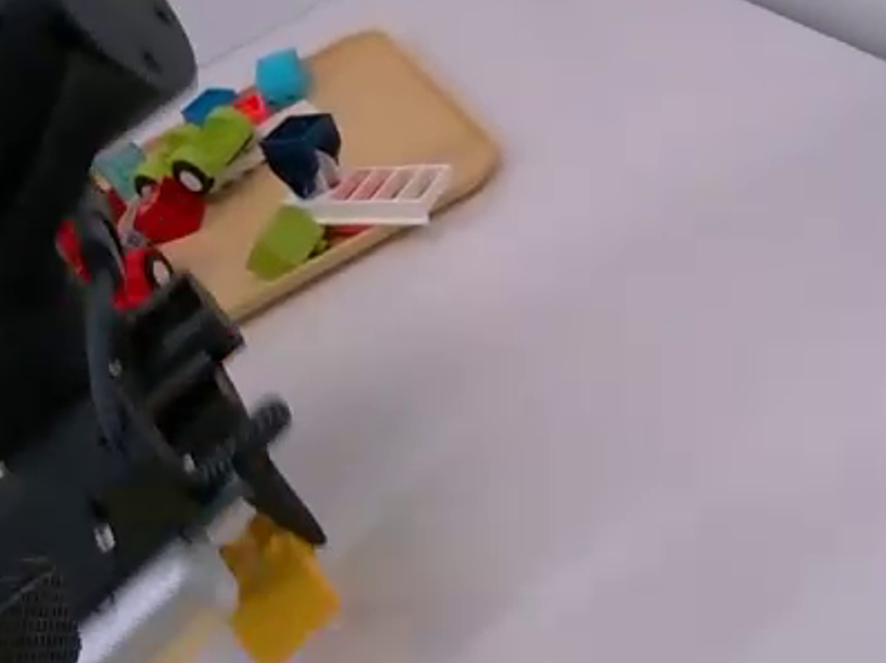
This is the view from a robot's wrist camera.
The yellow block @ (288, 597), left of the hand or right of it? left
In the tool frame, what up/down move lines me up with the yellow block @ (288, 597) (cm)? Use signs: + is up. -14.3
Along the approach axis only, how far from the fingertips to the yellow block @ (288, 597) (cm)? 14.0
